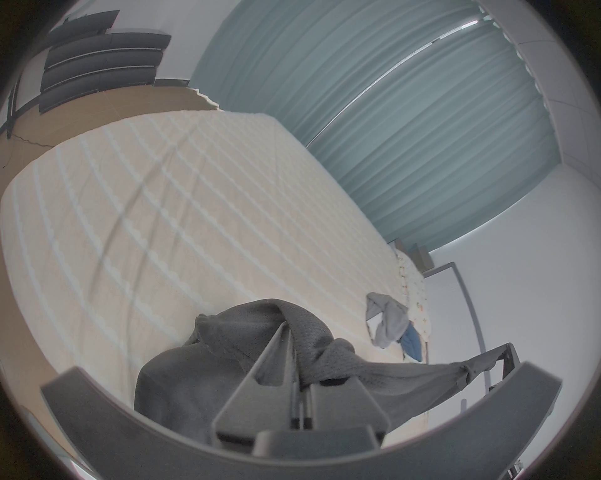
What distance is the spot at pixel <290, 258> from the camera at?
Its depth is about 46.6 cm.

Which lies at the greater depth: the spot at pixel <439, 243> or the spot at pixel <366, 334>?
I think the spot at pixel <439, 243>.

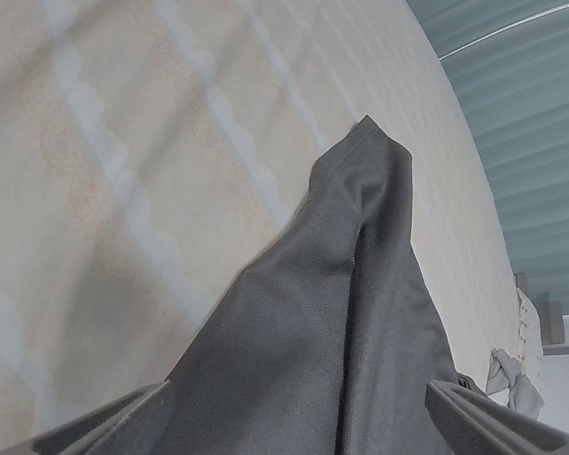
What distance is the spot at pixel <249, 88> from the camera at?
Its depth is about 18.0 cm.

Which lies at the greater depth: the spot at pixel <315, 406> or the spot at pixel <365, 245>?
I think the spot at pixel <365, 245>.

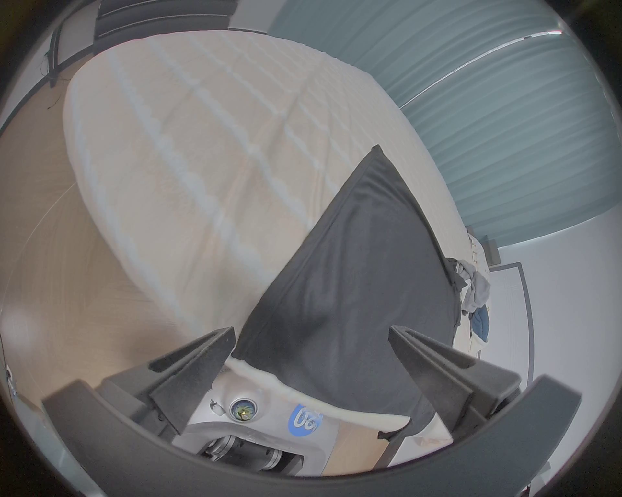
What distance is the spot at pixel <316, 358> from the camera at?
Its depth is about 14.5 cm.

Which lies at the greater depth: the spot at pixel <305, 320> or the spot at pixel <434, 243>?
I think the spot at pixel <434, 243>.

